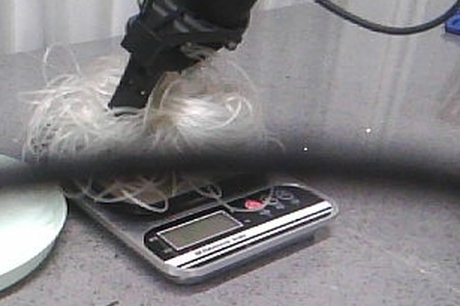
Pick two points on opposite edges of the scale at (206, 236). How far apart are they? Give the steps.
Physical size ≈ 14.6 cm
Opposite edges: (121, 242), (335, 215)
Apparent size = √((335 − 121)² + (242 − 215)²) = 216 px
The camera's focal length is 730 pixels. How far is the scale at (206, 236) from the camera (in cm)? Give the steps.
Distance from the camera = focal length × physical size ÷ apparent size = 730 × 14.6 ÷ 216 = 49.3 cm
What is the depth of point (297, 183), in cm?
52.6
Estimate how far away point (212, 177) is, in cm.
50.6
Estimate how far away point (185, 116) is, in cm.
46.5
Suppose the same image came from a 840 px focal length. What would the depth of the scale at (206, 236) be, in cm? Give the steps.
Distance from the camera = focal length × physical size ÷ apparent size = 840 × 14.6 ÷ 216 = 56.8 cm
